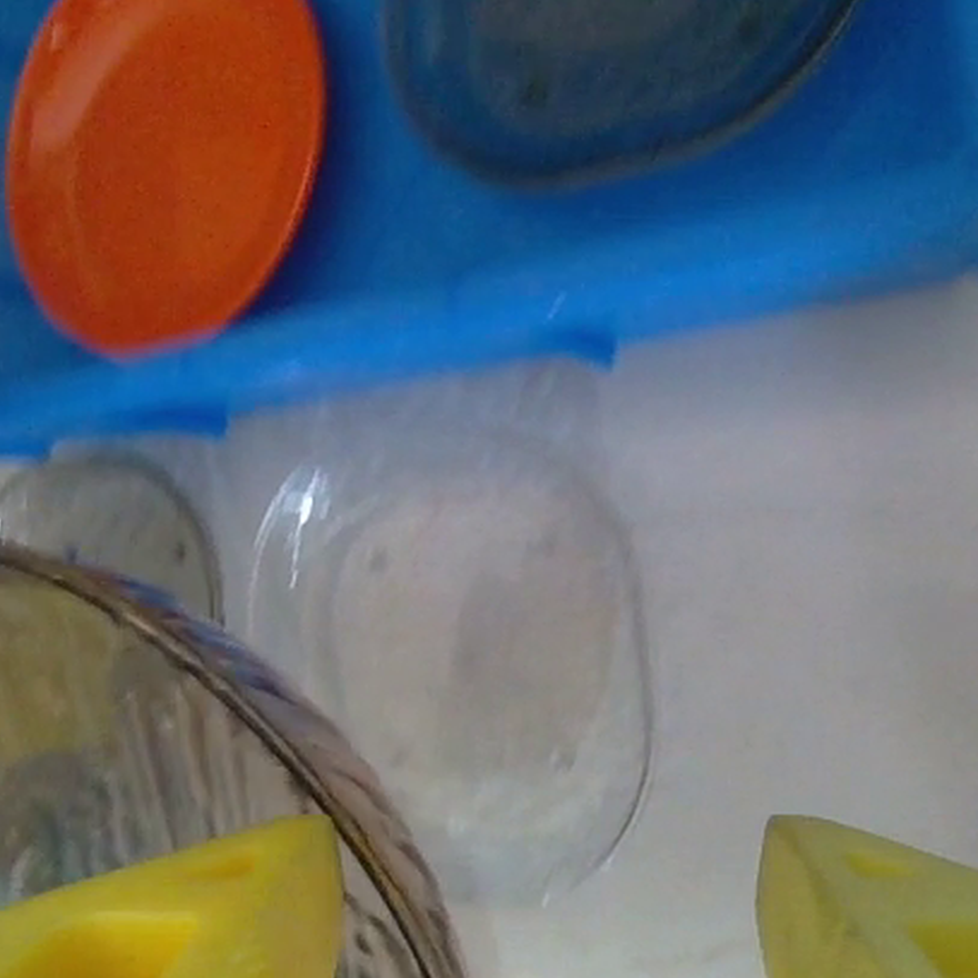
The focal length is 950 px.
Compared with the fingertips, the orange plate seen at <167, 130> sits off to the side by 14 centimeters left.
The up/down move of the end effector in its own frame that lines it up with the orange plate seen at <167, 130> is 5 centimeters up.
